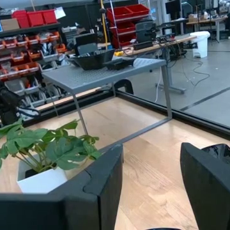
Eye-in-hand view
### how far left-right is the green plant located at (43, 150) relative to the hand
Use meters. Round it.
0.14 to the left

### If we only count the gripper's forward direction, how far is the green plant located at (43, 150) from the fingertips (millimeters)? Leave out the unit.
177

